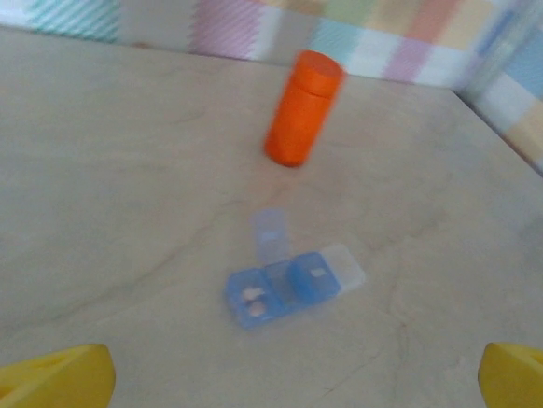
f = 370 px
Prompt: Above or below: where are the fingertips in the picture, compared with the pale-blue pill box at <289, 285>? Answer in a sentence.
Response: The fingertips appear below the pale-blue pill box at <289, 285> in the picture.

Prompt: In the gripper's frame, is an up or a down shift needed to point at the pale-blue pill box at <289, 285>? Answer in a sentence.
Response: It's down.

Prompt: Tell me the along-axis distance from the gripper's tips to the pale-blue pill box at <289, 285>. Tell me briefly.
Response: Estimated 16.2 centimeters.

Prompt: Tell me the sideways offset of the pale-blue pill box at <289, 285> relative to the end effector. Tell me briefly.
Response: Something like 0.3 centimeters to the left.

